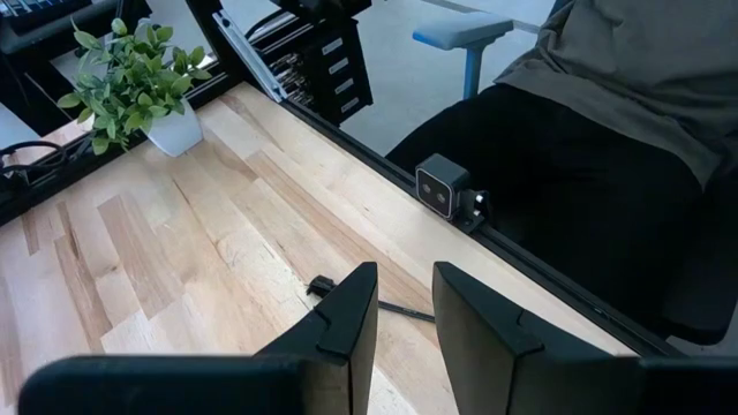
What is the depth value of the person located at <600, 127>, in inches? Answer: 22.6 in
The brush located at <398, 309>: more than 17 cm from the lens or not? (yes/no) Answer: yes
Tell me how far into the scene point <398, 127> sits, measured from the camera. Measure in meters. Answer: 1.633 m
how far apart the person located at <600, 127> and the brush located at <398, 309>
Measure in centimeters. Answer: 47.3 cm
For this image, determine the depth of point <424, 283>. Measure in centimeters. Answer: 32.7 cm
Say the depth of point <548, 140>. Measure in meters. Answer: 0.598 m
